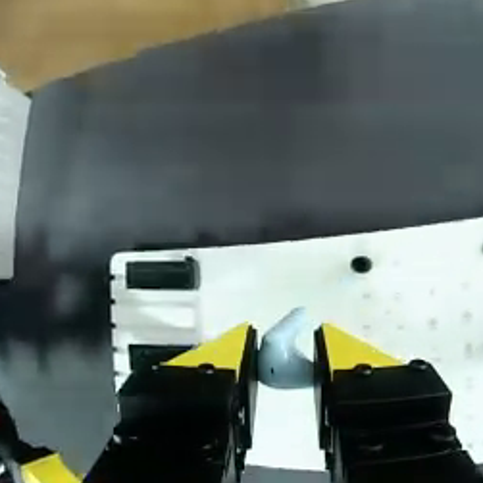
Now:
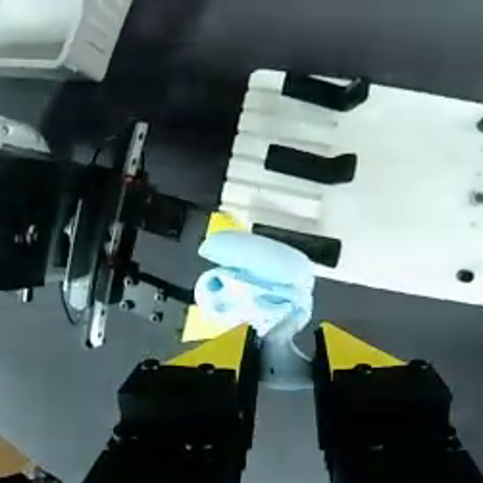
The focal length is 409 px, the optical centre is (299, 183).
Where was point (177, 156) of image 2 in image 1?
[78, 356]
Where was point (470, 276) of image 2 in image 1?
hidden
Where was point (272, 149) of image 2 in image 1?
[131, 349]
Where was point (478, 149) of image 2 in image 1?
[360, 295]
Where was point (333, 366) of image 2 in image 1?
on the gripper
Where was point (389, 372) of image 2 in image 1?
on the gripper
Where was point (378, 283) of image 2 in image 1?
[277, 465]
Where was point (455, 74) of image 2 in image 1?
[318, 200]
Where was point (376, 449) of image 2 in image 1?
on the gripper
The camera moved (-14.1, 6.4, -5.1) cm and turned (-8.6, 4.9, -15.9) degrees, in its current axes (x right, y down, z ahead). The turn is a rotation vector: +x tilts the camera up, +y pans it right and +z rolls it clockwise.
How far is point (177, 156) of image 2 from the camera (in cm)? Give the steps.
Same point in image 1: (78, 356)
Lens distortion: too large to triangulate
Depth by eye ≈ 34.7 cm
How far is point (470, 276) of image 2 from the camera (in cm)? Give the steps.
Same point in image 1: hidden, so can't triangulate
Depth by eye ≈ 28.0 cm
